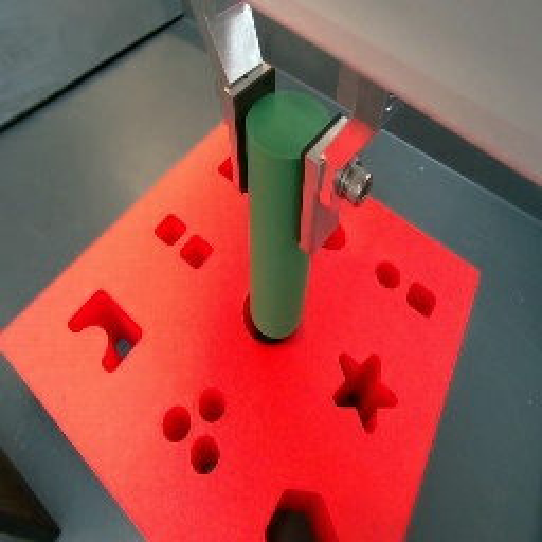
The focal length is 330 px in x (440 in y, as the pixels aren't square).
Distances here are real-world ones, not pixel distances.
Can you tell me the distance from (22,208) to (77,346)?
174 millimetres

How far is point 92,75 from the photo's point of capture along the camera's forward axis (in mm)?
404

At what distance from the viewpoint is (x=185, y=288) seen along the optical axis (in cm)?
21.7

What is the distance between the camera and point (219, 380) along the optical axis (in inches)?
7.50

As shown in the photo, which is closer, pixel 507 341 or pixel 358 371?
pixel 358 371

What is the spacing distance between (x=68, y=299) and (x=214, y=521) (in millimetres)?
136

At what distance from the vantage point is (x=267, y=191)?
12.8cm

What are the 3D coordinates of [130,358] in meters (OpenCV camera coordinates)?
(-0.079, 0.039, 0.192)

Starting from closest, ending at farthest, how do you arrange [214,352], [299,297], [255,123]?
[255,123]
[299,297]
[214,352]

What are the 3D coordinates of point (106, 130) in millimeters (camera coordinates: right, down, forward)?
(-173, -115, 359)

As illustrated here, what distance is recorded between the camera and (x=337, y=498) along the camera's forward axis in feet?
0.55

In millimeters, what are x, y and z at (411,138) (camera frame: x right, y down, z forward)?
(169, -114, 378)

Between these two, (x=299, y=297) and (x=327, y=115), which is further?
(x=299, y=297)

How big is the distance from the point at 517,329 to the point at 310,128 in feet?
0.87

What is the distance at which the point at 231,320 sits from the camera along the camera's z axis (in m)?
0.21

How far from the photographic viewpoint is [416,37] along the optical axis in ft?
0.21

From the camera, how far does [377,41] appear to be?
0.07m

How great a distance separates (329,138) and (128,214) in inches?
6.99

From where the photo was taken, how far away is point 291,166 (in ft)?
0.39

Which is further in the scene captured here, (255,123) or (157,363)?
(157,363)

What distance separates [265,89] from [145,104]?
11.86 inches

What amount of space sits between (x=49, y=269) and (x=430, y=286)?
30.0cm

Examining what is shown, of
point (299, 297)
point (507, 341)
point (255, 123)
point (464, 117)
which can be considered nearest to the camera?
point (464, 117)
